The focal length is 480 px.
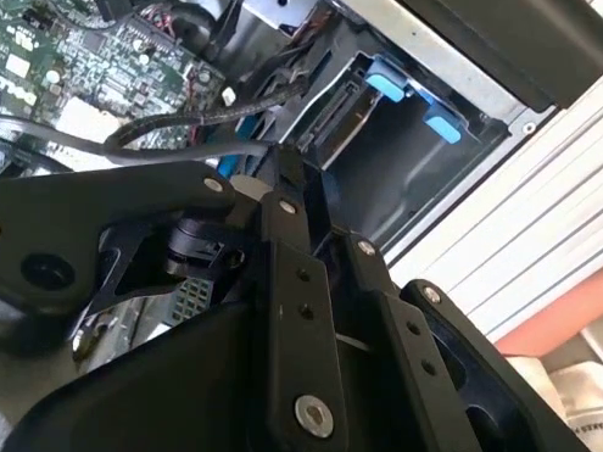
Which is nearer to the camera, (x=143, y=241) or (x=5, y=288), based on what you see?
(x=5, y=288)

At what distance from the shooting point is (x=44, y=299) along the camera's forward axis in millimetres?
63

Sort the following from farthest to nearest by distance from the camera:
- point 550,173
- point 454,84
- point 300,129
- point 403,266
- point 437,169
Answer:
point 403,266
point 550,173
point 437,169
point 300,129
point 454,84

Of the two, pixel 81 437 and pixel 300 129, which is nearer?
pixel 81 437

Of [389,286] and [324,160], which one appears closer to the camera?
[389,286]

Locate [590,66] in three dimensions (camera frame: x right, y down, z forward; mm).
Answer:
(103, -57, 172)

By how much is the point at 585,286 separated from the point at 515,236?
21.9 centimetres

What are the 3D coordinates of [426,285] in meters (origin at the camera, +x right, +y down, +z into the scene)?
(0.031, 0.014, 0.120)

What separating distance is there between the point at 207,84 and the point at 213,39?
3.0 cm

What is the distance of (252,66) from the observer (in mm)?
329

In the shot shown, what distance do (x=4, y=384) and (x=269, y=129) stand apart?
0.660 feet

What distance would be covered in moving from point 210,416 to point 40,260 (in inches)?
1.29

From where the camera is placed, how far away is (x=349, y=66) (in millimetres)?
192

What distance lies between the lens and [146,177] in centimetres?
9.7

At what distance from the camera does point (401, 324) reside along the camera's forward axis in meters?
0.09

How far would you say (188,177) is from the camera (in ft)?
0.35

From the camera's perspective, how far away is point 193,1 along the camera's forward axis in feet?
0.97

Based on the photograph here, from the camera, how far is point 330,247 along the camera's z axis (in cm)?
12.8

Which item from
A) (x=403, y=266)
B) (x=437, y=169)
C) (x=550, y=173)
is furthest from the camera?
(x=403, y=266)

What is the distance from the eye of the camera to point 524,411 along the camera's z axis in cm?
9.2

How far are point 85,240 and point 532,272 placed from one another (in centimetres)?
46.7

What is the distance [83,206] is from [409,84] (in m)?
0.15

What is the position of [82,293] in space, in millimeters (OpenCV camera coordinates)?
(-31, 9, 67)
